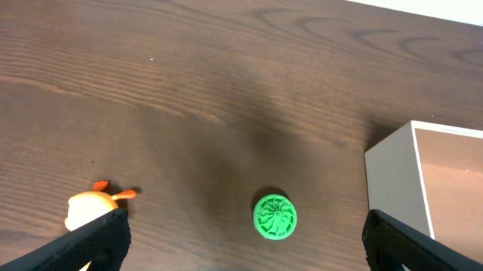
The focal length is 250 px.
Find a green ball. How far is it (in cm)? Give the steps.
Position in the image: (274, 211)
Edge pixels: (275, 194), (275, 239)
Apparent size = 239 - 194 = 45 px
Actual size: about 5.1 cm
Distance from the camera = focal length * actual size / apparent size = 250 * 5.1 / 45 = 28.3 cm
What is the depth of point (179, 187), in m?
0.319
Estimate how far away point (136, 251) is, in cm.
28.3
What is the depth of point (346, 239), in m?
0.309
